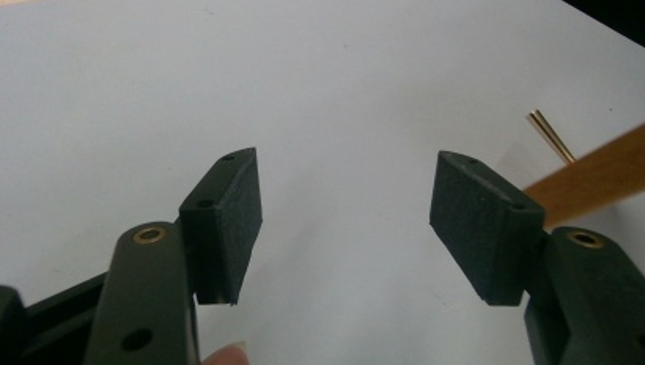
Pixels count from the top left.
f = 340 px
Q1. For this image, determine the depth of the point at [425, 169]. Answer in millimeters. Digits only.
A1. 206

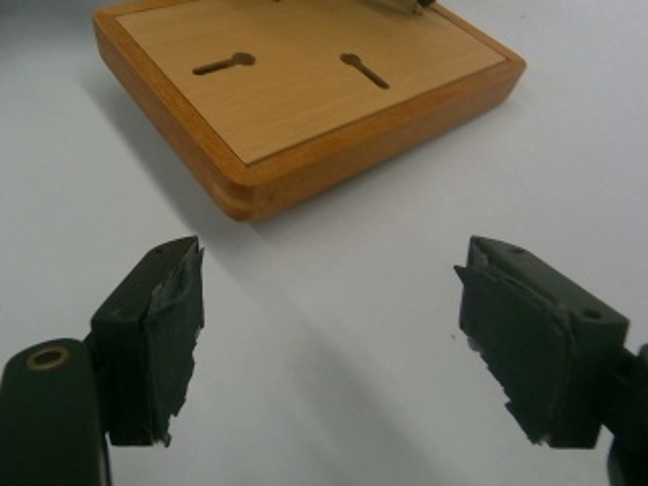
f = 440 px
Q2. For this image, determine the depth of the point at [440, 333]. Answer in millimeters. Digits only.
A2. 163

